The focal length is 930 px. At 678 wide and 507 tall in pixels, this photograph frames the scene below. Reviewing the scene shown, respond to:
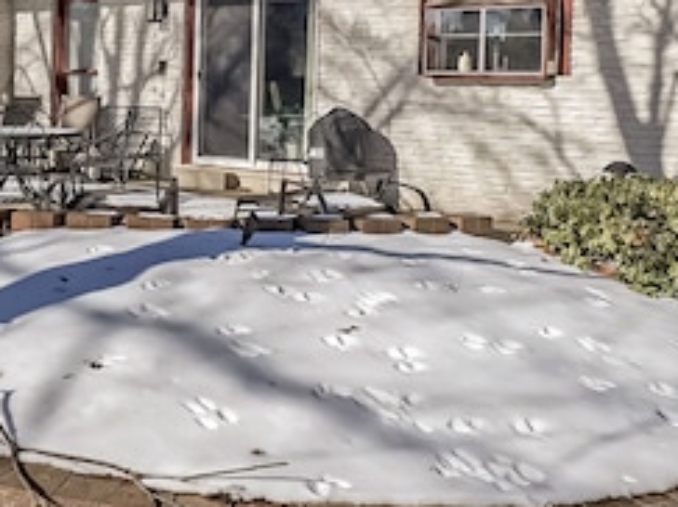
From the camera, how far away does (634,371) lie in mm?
3530

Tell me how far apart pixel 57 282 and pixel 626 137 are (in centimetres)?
500

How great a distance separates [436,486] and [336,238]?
97.4 inches

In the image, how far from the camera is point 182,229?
480cm

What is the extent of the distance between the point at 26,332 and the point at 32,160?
4.32 meters

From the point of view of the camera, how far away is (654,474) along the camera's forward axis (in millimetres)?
2798

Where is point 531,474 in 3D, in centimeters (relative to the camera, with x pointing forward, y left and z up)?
(269, -51, -59)

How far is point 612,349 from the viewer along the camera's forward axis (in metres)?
3.67

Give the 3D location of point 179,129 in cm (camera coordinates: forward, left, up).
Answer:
(946, 166, 129)

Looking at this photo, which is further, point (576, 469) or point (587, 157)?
point (587, 157)

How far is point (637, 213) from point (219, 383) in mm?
3138

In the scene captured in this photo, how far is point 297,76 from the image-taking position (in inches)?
344

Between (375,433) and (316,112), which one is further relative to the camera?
(316,112)

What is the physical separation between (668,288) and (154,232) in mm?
2546

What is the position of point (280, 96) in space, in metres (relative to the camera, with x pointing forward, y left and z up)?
(8.87, 0.58, 1.53)

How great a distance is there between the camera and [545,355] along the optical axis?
3475 millimetres

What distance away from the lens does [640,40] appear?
23.3ft

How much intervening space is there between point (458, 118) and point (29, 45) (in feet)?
18.9

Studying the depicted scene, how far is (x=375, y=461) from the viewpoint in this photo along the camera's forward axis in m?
2.63

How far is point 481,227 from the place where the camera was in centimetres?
565

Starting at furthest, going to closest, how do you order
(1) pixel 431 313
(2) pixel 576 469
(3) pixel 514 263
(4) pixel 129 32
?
(4) pixel 129 32 → (3) pixel 514 263 → (1) pixel 431 313 → (2) pixel 576 469

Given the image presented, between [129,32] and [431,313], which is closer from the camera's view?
[431,313]

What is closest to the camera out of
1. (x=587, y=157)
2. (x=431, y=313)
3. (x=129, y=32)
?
(x=431, y=313)
